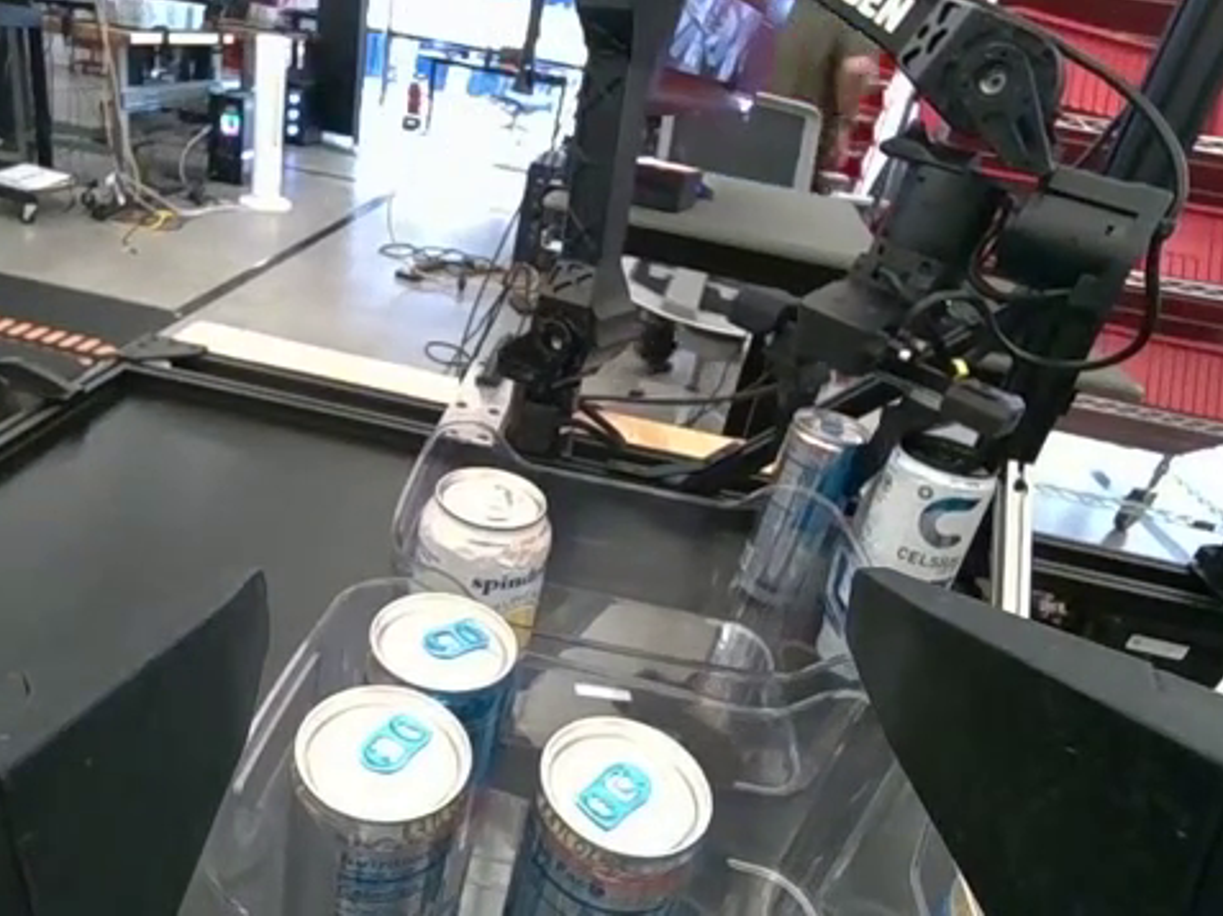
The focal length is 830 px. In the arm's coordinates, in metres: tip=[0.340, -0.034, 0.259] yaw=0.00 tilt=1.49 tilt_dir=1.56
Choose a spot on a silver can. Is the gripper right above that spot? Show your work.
Silver can: at (383, 750)
Going straight down, the gripper lands: below the image
Error right in the image ≈ -0.024 m
Error up in the image ≈ 0.096 m
Image right, in the arm's axes = (cos(yaw), sin(yaw)) = (cos(0.00), sin(0.00)) = (1.000, 0.000)
Image up, in the arm's axes = (-sin(yaw), cos(yaw)) = (0.000, 1.000)
Move = error right · image right + error up · image up = -0.024 · (1.000, 0.000) + 0.096 · (0.000, 1.000) = (-0.024, 0.096) m
New position = tip + move = (0.340, -0.034) + (-0.024, 0.096) = (0.316, 0.062) m
Distance to move = √((-0.024)² + 0.096²) = 0.099 m
Lined up (within 0.02 m)? 0.099 ≥ 0.02, so no
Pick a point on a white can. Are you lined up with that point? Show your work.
White can: at (485, 532)
Going straight down, the gripper lands: below the image
Error right in the image ≈ 0.006 m
Error up in the image ≈ 0.253 m
Image right, in the arm's axes = (cos(yaw), sin(yaw)) = (cos(0.00), sin(0.00)) = (1.000, 0.000)
Image up, in the arm's axes = (-sin(yaw), cos(yaw)) = (0.000, 1.000)
Move = error right · image right + error up · image up = 0.006 · (1.000, 0.000) + 0.253 · (0.000, 1.000) = (0.006, 0.253) m
New position = tip + move = (0.340, -0.034) + (0.006, 0.253) = (0.346, 0.219) m
Distance to move = √(0.006² + 0.253²) = 0.253 m
Lined up (within 0.02 m)? 0.253 ≥ 0.02, so no
